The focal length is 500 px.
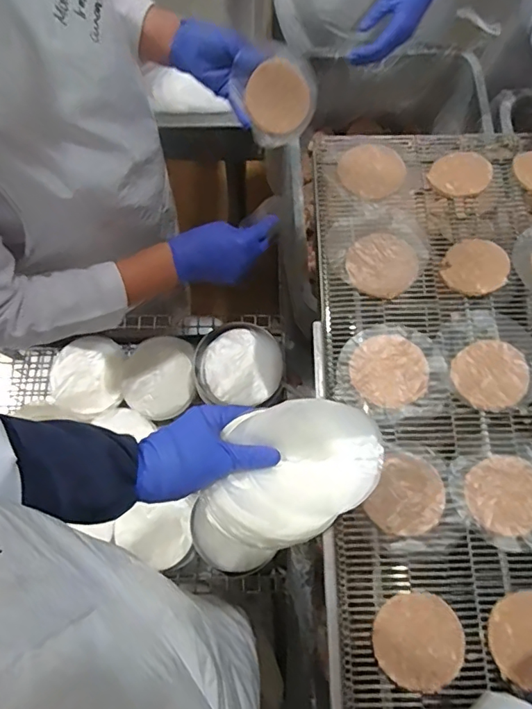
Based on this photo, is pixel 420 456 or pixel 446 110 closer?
pixel 420 456

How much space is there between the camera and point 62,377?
2.842ft

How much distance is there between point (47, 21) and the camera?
501mm

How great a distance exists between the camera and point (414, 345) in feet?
1.90

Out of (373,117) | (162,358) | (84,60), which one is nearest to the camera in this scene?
(84,60)

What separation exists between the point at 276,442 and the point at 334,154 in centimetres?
41.0

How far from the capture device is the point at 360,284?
2.005 ft

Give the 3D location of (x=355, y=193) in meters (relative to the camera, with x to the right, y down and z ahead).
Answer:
(0.116, -0.210, 0.652)

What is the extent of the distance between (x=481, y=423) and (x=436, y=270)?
7.46 inches

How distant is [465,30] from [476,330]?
1.36 m

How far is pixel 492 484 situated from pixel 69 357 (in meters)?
0.68

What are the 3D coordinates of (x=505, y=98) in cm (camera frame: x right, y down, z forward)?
(44.1, -47.2, 92.7)

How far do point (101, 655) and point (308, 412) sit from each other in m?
0.29

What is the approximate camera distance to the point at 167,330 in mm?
906

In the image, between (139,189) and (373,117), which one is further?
(373,117)

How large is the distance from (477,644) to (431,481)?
0.16 m

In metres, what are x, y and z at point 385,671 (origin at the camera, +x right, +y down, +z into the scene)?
(0.112, 0.299, 0.473)

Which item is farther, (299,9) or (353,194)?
(299,9)

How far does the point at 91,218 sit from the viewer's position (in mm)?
614

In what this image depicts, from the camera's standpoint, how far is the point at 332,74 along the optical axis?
3.085 feet

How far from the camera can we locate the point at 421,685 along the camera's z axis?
472 millimetres

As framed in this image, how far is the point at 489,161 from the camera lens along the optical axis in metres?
0.66

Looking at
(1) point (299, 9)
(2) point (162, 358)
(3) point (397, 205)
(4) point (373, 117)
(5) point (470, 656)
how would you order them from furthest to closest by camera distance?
(4) point (373, 117)
(1) point (299, 9)
(2) point (162, 358)
(3) point (397, 205)
(5) point (470, 656)
